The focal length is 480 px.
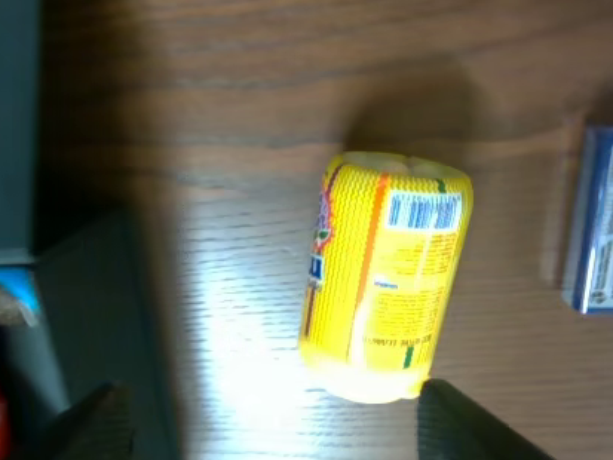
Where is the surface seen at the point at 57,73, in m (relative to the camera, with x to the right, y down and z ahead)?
(-0.113, -0.071, 0.210)

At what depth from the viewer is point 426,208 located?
0.548 feet

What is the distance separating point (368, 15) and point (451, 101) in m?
0.049

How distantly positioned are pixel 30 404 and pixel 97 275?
135 millimetres

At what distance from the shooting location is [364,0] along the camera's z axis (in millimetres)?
196

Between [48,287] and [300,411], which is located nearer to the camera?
[48,287]

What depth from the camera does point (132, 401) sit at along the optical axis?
21.7 centimetres

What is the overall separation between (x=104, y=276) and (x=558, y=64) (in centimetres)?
20.5

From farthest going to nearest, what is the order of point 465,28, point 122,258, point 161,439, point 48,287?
point 161,439, point 122,258, point 465,28, point 48,287

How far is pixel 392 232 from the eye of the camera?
0.548 feet

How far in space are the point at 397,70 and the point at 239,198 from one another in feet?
0.288

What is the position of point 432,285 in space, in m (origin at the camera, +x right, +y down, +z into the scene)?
(0.045, 0.020, 0.176)

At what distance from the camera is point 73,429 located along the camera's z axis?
0.224 ft

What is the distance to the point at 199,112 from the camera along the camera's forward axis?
213mm

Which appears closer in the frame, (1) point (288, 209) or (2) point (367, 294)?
(2) point (367, 294)

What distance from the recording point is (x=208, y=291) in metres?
0.240

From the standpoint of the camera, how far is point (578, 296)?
0.210 m

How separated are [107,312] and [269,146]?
102 mm

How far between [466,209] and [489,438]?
11.7 centimetres

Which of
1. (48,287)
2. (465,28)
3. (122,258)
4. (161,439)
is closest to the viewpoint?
(48,287)

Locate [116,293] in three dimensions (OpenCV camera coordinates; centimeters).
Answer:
(-8.6, 2.8, 21.0)

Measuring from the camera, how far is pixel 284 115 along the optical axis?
212 millimetres
